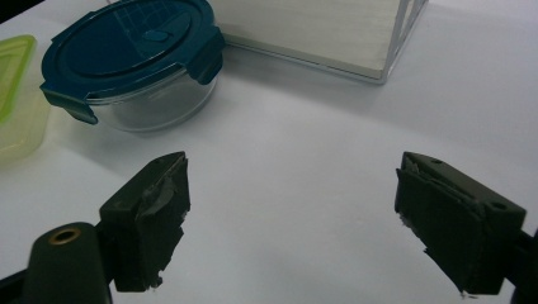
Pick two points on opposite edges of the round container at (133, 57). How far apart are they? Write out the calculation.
Real span ≈ 14.4 cm
Edge pixels: (42, 65), (221, 65)
Span in the image = 221 - 42 = 179 px
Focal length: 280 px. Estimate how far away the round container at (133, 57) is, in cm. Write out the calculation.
Distance = focal length × real span / span in the image = 280 × 14.4 / 179 = 22.5 cm
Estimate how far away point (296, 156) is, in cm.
22.1
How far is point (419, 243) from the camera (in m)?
0.171
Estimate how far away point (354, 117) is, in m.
0.237
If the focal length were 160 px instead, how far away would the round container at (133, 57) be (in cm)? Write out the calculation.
Distance = focal length × real span / span in the image = 160 × 14.4 / 179 = 12.9 cm
